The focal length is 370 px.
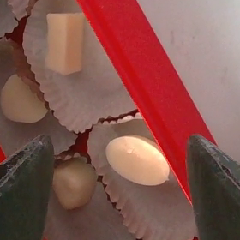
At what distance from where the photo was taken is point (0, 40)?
23.4cm

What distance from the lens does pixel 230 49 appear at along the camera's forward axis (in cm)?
19.9

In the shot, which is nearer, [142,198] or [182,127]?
[182,127]

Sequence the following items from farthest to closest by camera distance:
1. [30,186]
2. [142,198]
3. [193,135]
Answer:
[142,198], [193,135], [30,186]

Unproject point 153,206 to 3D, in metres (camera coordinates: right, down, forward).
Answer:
(0.021, 0.053, 0.231)

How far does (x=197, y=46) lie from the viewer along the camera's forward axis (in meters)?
0.205

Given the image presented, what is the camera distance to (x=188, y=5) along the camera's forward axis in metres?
0.201

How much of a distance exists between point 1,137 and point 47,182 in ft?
0.421

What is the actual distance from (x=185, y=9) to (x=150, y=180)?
0.332 ft

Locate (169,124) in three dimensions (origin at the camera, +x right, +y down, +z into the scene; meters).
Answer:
(0.022, 0.002, 0.165)

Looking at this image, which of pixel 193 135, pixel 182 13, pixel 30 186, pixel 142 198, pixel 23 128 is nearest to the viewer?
pixel 30 186

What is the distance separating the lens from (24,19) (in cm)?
22.9

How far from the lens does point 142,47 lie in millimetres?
178

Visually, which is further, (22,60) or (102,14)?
(22,60)

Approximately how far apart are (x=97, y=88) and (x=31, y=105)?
4.5 cm

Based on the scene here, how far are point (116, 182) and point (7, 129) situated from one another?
0.085 metres

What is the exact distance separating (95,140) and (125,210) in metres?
0.047

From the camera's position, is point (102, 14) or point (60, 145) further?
point (60, 145)

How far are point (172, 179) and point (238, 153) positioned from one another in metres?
0.041

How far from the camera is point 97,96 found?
0.238 m

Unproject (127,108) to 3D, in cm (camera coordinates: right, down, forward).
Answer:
(0.4, -0.7, 22.4)

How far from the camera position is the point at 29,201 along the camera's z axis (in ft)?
0.373

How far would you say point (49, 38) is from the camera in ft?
0.737
